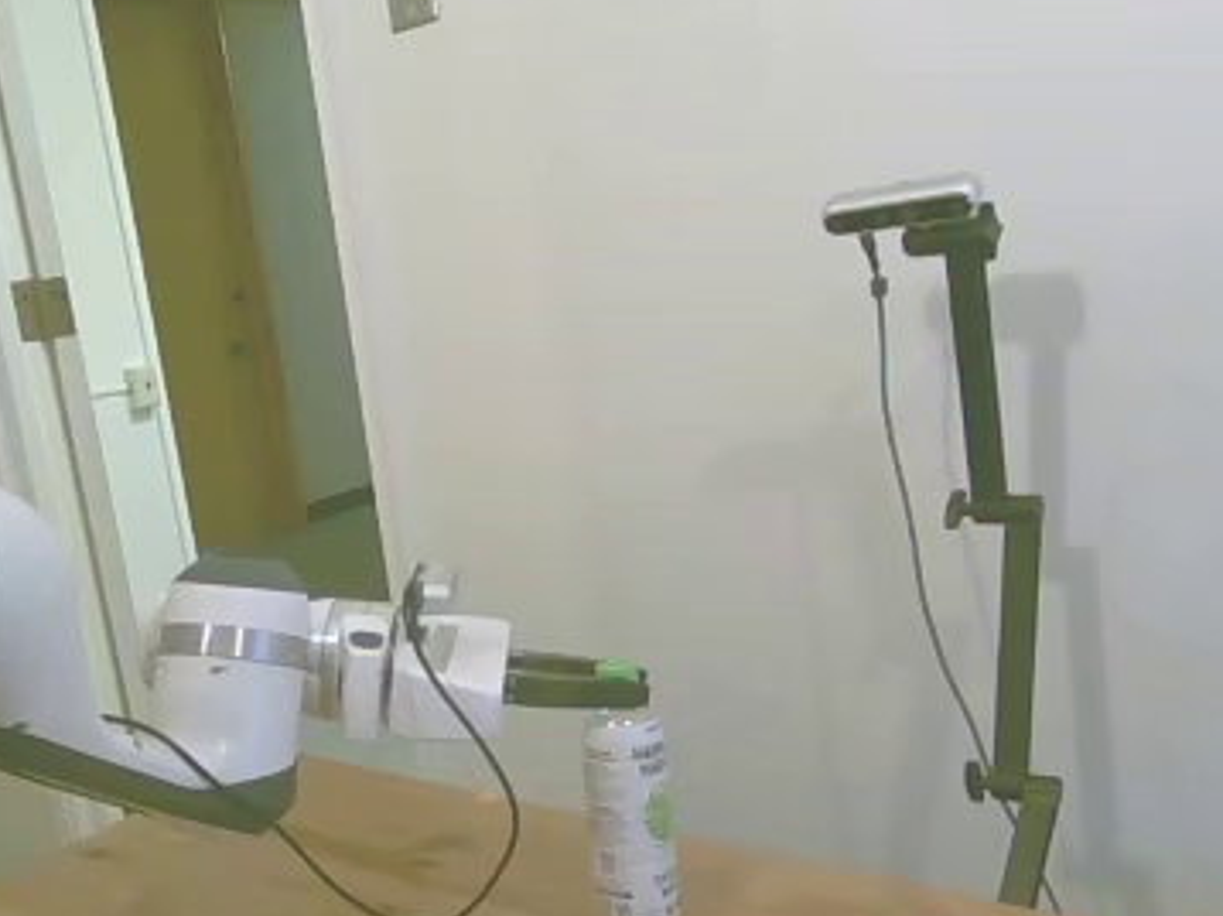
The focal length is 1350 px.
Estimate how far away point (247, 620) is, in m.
0.835
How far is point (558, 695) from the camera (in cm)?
93.0
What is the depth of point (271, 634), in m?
0.841
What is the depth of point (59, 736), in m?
0.726
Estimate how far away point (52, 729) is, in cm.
72.1
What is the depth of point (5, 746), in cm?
70.5
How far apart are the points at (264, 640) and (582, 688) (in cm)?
22.7
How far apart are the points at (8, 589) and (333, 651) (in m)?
0.283
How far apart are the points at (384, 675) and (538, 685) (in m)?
0.113
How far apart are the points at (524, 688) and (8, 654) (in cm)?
36.3
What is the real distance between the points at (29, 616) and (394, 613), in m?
0.301
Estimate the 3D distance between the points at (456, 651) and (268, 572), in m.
0.158
